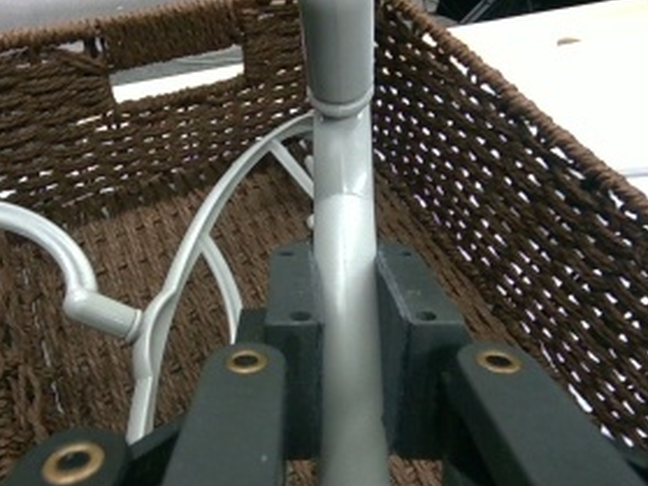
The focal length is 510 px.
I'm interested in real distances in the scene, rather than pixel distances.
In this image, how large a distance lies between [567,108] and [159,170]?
0.369 meters

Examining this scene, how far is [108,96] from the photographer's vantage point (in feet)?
0.894

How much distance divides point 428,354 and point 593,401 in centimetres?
22.4

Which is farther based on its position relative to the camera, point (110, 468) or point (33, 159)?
point (33, 159)

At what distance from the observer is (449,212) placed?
0.317 meters

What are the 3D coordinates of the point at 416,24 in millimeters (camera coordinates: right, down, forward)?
(52, -124, 288)

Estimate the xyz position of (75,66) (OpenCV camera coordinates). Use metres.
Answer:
(-0.128, -0.091, 0.253)

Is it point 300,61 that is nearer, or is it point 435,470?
point 435,470

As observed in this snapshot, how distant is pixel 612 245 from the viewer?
223 millimetres

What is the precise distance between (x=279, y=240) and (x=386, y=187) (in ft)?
0.298

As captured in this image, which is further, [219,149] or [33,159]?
[219,149]

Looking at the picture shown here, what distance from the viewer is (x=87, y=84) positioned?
0.262 m

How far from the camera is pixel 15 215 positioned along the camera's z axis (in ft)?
0.586

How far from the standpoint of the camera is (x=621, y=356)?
23.6 centimetres

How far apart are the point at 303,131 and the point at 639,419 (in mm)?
251

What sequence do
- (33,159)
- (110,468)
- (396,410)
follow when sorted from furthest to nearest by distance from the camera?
(33,159) → (396,410) → (110,468)

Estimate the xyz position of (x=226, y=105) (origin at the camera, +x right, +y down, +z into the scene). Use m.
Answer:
(-0.063, -0.088, 0.320)

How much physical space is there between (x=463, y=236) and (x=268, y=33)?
0.169m

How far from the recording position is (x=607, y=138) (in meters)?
0.447

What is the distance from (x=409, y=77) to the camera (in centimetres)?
30.9

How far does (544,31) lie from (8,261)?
1.985 feet

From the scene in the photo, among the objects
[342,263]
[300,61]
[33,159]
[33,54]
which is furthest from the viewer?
[300,61]

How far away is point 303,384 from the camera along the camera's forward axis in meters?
0.079
